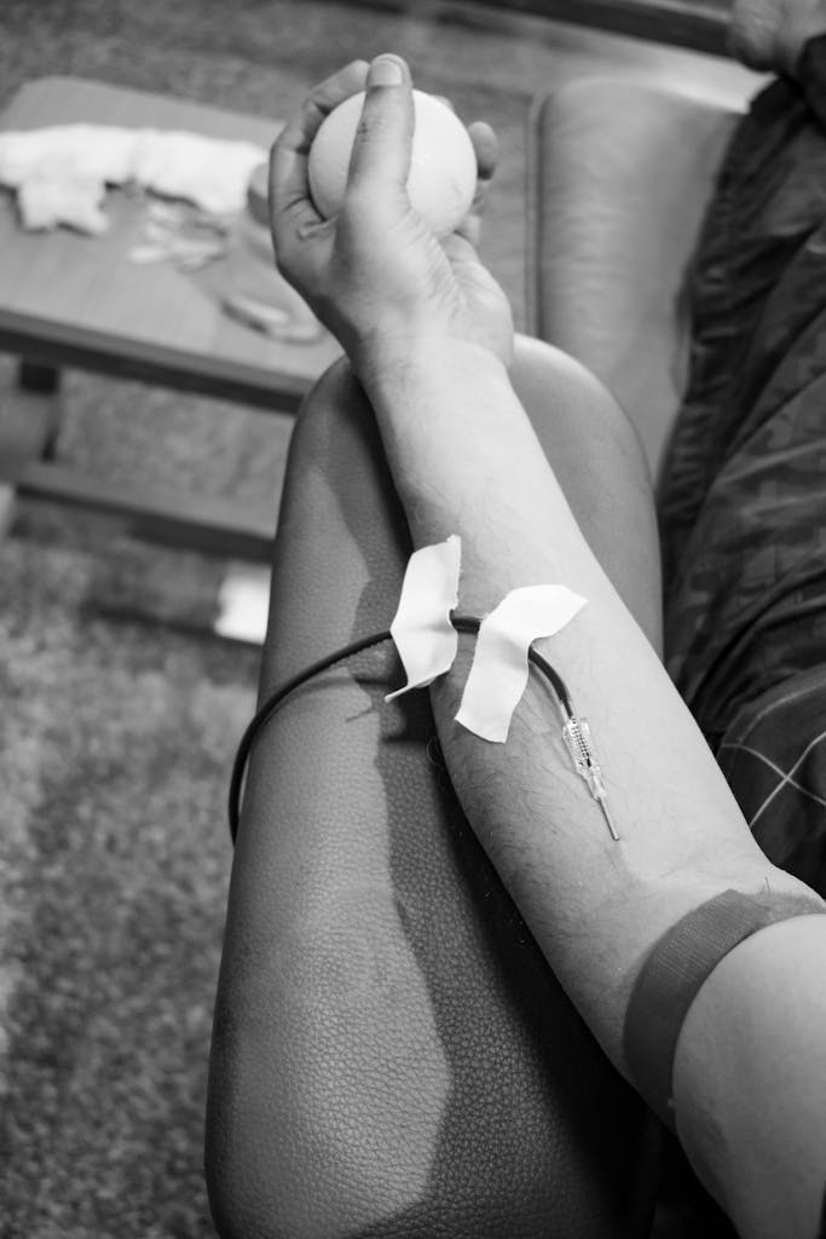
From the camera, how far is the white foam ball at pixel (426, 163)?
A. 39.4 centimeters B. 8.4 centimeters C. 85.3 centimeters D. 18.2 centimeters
C. 85.3 centimeters
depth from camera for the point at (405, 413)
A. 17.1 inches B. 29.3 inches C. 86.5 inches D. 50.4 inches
B. 29.3 inches
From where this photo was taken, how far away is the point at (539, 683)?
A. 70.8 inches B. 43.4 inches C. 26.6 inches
C. 26.6 inches
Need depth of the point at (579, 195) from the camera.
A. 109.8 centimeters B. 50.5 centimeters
A. 109.8 centimeters
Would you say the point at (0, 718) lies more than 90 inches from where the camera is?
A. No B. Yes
A. No
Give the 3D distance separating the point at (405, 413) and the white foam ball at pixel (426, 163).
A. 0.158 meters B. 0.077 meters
A. 0.158 meters
